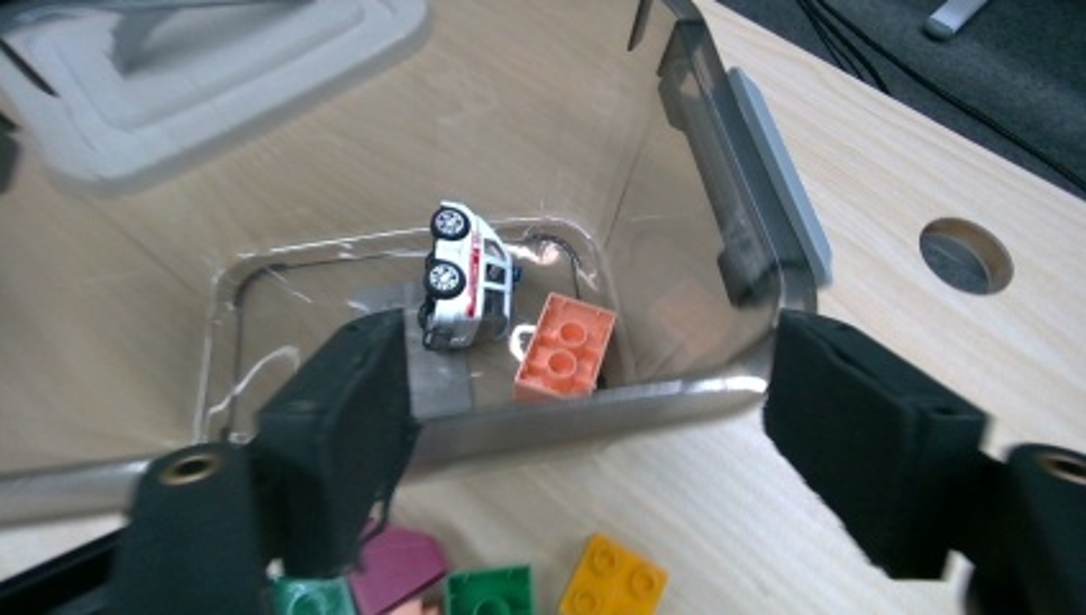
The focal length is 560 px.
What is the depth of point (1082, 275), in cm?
30.1
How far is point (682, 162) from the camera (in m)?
0.195
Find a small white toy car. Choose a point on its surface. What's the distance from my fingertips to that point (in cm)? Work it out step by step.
Where the fingertips would meet: pixel (585, 339), depth ≈ 11.2 cm
Small white toy car: pixel (464, 311), depth ≈ 22.9 cm
Forward = object depth − fingertip depth = 22.9 − 11.2 = 11.7 cm
Right of the fingertips ≈ -4.0 cm
Down from the fingertips ≈ -0.5 cm
Total distance = √(forward² + right² + down²) = √(11.7² + (-4.0)² + (-0.5)²) = 12.4 cm
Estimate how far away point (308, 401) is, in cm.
7.0
